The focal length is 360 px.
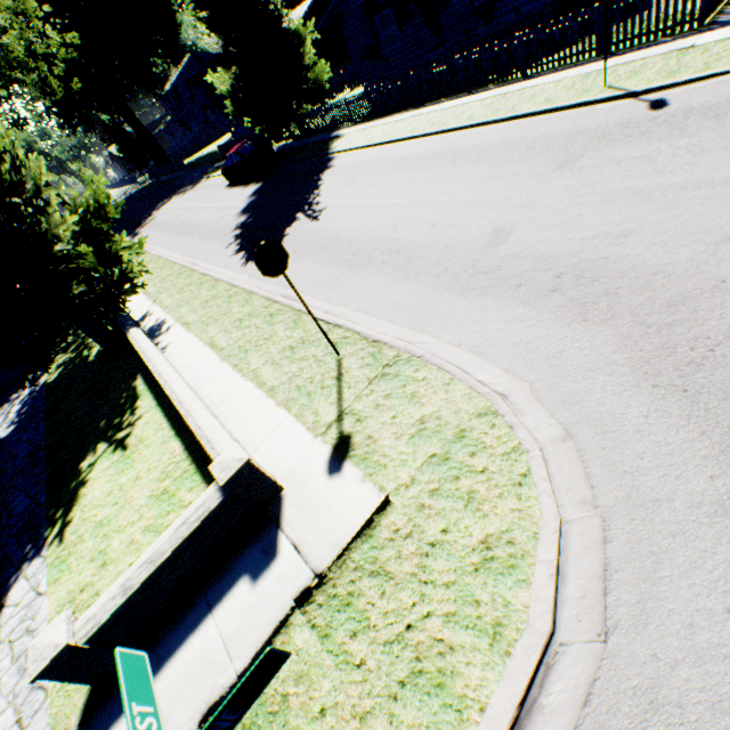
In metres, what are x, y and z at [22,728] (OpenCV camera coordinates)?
(-4.16, 4.41, 4.43)

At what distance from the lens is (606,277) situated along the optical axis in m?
5.30

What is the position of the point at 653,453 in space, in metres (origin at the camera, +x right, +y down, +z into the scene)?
(2.81, 0.86, 3.56)

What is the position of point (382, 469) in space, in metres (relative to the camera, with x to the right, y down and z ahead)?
(0.22, 1.32, 4.62)

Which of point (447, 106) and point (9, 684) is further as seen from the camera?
point (447, 106)

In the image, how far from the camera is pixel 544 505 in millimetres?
3576

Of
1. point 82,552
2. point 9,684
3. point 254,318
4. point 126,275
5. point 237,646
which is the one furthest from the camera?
point 126,275

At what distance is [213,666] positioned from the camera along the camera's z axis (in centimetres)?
387

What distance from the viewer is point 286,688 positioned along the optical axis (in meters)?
3.46

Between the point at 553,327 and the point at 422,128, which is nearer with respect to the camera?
the point at 553,327

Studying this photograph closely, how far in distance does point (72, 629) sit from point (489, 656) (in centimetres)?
433

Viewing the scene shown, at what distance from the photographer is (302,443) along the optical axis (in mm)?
5520

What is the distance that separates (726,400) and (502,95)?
13291mm

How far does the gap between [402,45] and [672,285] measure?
2215 centimetres

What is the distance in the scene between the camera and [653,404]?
3.87 metres

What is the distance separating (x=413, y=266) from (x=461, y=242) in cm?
109

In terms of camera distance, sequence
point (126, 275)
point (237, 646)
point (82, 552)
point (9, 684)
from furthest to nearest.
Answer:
1. point (126, 275)
2. point (82, 552)
3. point (9, 684)
4. point (237, 646)

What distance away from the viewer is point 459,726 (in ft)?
9.21

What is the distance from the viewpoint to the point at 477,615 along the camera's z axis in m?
3.22

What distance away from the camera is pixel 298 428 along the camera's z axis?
5.78m

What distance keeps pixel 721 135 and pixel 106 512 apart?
12.7 metres

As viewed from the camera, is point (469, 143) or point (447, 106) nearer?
point (469, 143)

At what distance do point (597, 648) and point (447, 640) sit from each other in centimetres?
116
